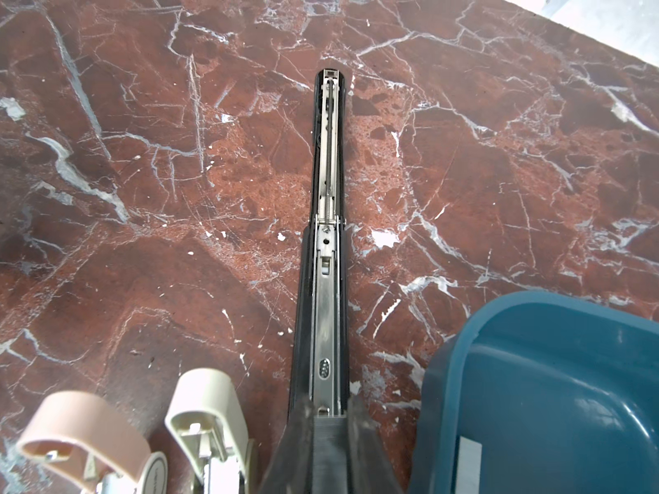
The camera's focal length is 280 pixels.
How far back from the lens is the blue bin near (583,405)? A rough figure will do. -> ~17 cm
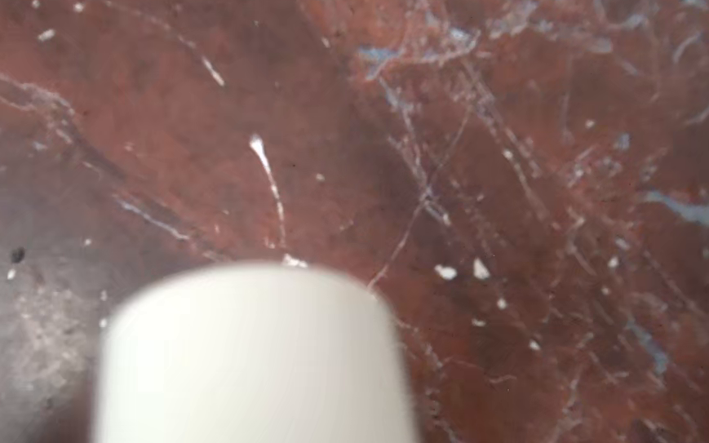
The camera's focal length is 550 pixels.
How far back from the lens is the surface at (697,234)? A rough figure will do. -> ~10 cm
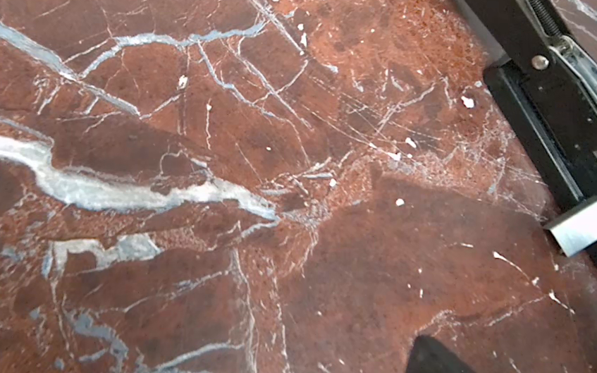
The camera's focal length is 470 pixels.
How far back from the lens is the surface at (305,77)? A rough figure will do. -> ~20 cm
